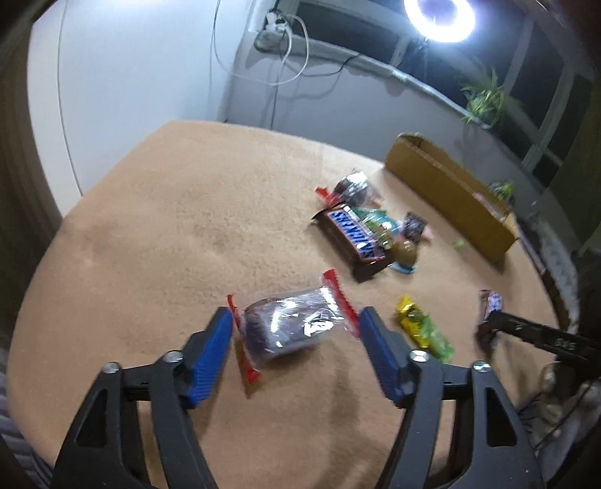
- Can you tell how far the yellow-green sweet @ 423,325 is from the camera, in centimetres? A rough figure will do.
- 15 cm
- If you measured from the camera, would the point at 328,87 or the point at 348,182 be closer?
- the point at 348,182
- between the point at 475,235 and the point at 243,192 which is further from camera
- the point at 475,235
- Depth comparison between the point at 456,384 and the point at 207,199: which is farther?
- the point at 207,199
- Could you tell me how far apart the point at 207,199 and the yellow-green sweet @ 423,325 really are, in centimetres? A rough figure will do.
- 21 cm
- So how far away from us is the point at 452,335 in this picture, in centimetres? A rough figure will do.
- 17 cm
